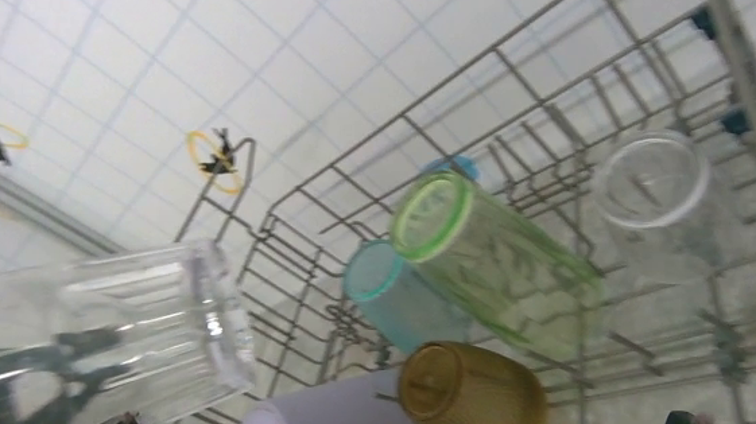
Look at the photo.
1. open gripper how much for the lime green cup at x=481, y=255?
~6.9 cm.
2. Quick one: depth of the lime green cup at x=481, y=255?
~30.8 cm.
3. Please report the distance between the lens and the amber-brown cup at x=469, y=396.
~29.9 cm.
